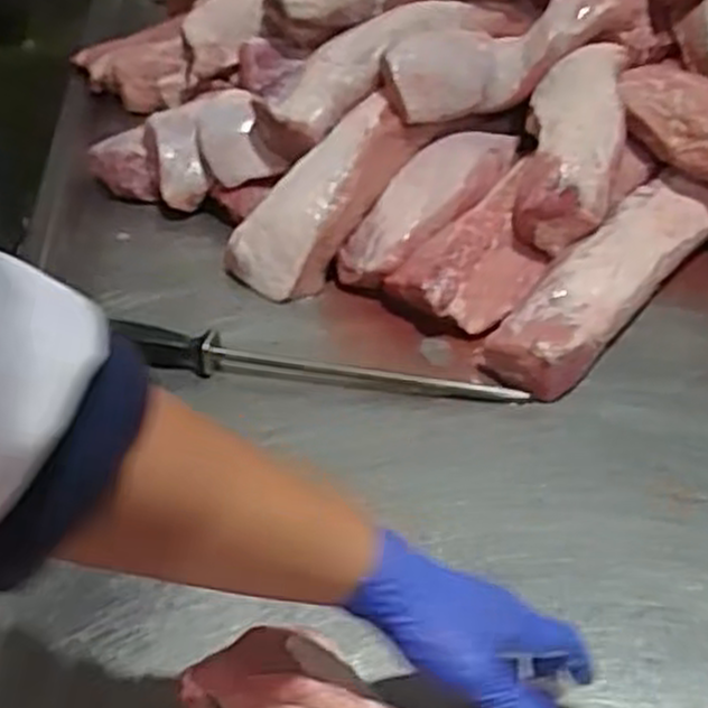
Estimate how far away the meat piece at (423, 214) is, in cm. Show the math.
Edges: (341, 283), (514, 136)
Real size ≈ 25.5 cm
Size in the image = √((514 − 341)² + (283 − 136)²) = 227 px
Focal length ≈ 890 px
Depth = focal length × real size / size in the image = 890 × 25.5 / 227 = 100.0 cm
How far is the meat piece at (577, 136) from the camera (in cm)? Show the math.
Edges: (587, 44), (558, 254)
Real size ≈ 23.7 cm
Size in the image = √((587 − 558)² + (254 − 44)²) = 212 px
Depth = focal length × real size / size in the image = 890 × 23.7 / 212 = 99.5 cm
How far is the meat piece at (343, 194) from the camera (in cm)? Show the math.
Edges: (389, 103), (251, 288)
Real size ≈ 25.4 cm
Size in the image = √((389 − 251)² + (288 − 103)²) = 231 px
Depth = focal length × real size / size in the image = 890 × 25.4 / 231 = 97.9 cm
